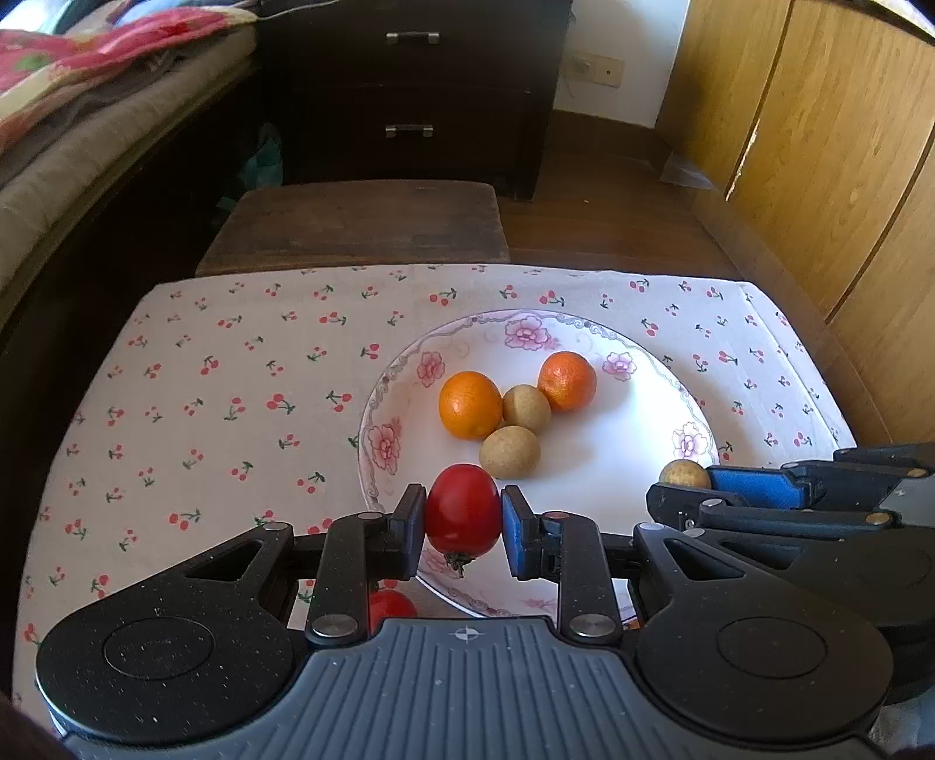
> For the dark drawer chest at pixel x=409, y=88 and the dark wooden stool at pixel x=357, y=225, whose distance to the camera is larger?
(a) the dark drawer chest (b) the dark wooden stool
(a) the dark drawer chest
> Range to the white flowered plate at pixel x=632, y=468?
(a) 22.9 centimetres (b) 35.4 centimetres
(a) 22.9 centimetres
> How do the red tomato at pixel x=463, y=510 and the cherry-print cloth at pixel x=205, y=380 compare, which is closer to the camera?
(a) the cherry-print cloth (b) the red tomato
(b) the red tomato
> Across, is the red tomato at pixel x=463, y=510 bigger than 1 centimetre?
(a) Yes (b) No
(a) Yes
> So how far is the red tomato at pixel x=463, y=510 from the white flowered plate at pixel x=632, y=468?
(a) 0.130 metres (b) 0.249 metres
(a) 0.130 metres
